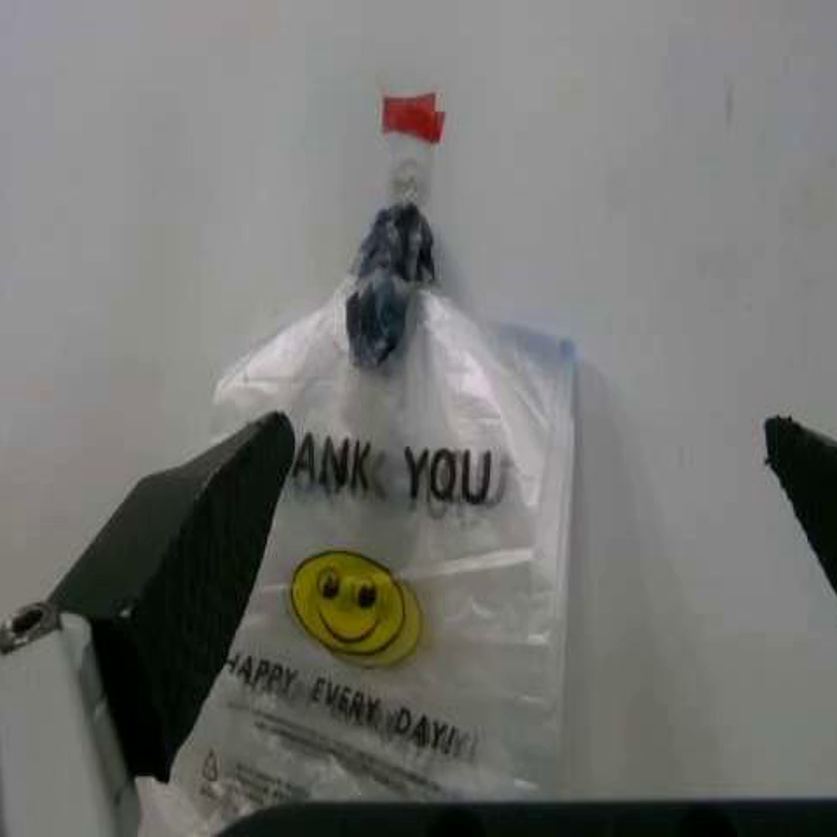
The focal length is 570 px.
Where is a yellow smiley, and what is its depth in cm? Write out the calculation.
Position in the image: (354, 609)
Edge pixels: (301, 566), (412, 650)
Span in pixels = √((412 − 301)² + (650 − 566)²) = 139 px
Actual span ≈ 11.4 cm
Distance = focal length × actual span / span in pixels = 570 × 11.4 / 139 = 46.7 cm
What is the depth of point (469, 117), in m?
0.488
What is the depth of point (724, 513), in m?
0.427
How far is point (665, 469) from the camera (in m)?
0.439
